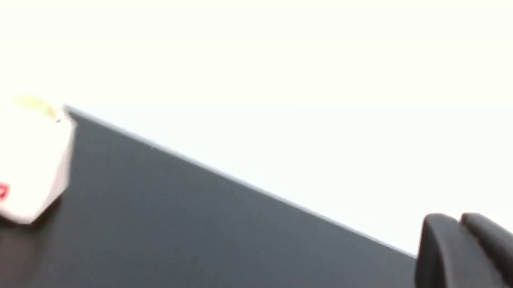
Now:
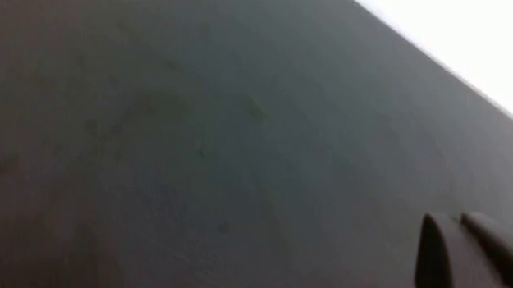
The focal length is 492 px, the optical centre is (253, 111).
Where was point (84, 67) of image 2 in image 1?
out of view
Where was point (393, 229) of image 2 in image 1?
out of view
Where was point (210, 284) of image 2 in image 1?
out of view
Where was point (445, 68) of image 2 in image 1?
[391, 254]
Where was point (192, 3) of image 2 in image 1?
[146, 285]
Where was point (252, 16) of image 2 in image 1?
[200, 275]
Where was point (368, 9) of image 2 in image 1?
[312, 216]
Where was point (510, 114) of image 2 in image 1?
hidden
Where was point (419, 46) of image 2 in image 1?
[365, 237]
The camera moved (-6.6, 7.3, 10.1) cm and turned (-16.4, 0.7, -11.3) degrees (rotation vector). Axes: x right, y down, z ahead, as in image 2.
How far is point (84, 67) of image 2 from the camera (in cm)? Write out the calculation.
Match in image 1: out of view, so can't triangulate
Estimated depth ≈ 23.4 cm
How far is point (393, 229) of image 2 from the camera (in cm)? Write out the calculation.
Match in image 1: out of view, so can't triangulate
Estimated depth ≈ 29.6 cm
